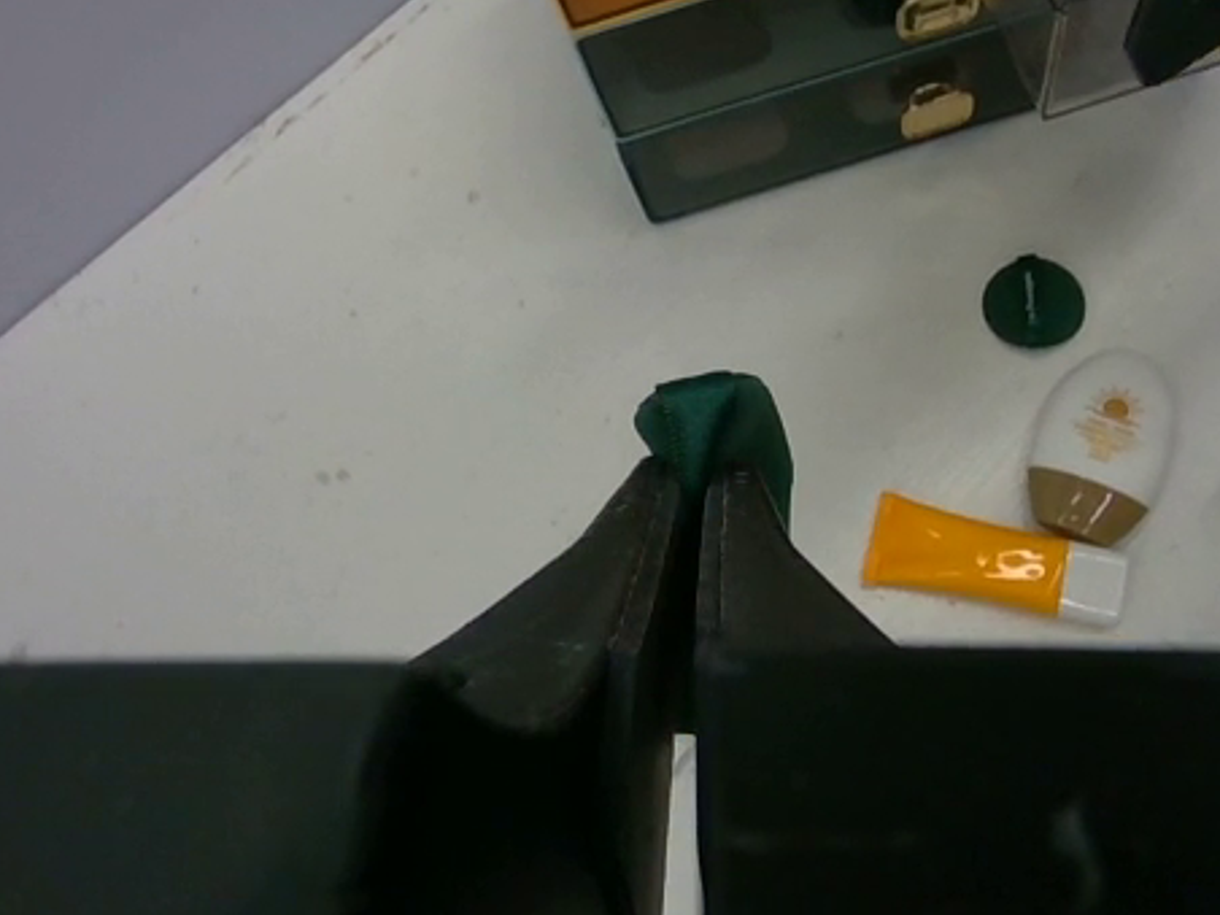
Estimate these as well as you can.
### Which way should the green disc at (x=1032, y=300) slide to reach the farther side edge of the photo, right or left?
left

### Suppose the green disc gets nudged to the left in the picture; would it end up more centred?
yes

